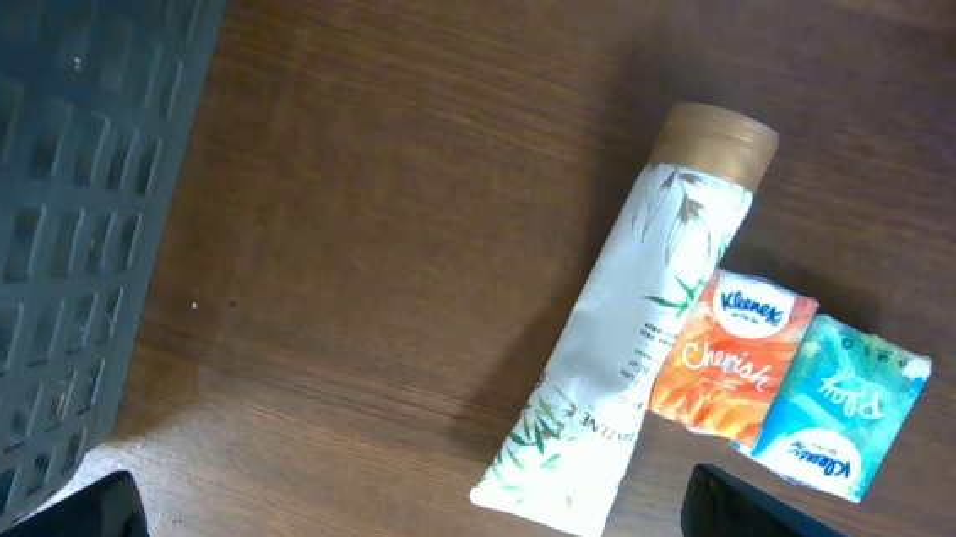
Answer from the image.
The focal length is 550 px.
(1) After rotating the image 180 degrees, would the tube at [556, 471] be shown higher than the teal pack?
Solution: yes
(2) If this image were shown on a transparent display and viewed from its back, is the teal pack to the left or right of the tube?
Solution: left
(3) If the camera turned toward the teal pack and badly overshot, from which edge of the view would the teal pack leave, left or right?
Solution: left
